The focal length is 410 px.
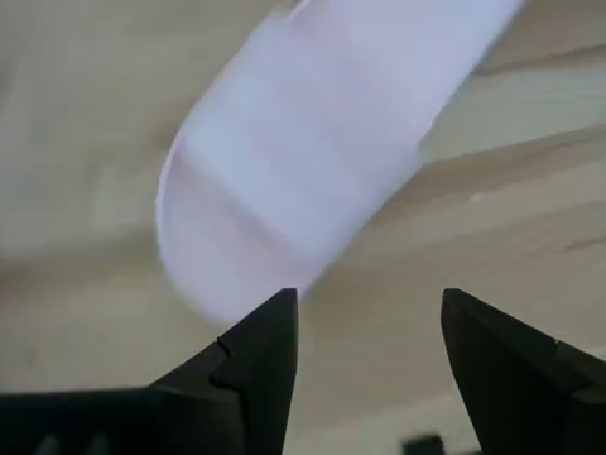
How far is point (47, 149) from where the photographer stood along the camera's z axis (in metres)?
0.219

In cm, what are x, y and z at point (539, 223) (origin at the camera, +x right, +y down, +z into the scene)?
(14.7, -0.3, 24.3)

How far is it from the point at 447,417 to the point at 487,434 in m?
0.190

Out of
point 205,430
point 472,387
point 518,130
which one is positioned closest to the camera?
point 205,430

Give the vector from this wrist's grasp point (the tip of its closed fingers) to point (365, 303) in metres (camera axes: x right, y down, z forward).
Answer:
(0.018, 0.024, 0.128)

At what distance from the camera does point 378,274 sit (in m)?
0.236

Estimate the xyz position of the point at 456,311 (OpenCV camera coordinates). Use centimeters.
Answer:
(3.6, 2.0, 9.2)

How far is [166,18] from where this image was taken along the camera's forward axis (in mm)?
220

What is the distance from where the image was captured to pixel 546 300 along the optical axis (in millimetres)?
246

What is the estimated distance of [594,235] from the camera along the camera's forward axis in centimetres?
24.6

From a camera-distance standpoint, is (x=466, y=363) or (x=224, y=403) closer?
(x=224, y=403)

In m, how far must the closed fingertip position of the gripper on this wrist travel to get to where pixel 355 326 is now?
0.135

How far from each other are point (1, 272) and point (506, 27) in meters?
0.310

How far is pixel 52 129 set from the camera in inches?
8.60

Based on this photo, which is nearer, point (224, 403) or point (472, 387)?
point (224, 403)

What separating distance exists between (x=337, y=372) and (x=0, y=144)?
0.215m

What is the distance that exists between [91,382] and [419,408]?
188mm

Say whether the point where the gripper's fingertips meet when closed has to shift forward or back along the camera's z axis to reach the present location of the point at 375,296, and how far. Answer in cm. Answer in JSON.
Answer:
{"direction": "forward", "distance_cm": 12.9}

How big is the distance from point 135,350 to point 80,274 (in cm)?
5.0

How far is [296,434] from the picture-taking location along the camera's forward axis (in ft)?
0.779

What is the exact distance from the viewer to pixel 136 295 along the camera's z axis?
226 mm

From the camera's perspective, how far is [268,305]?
0.309 ft

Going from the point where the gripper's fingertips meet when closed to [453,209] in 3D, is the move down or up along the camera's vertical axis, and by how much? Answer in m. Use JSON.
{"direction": "up", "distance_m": 0.031}

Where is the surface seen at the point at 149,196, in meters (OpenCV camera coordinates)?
(-0.081, -0.016, 0.224)

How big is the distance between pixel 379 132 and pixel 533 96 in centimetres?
10.7

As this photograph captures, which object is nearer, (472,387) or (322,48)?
(472,387)

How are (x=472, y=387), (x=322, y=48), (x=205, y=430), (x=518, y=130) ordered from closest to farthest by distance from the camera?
(x=205, y=430)
(x=472, y=387)
(x=322, y=48)
(x=518, y=130)
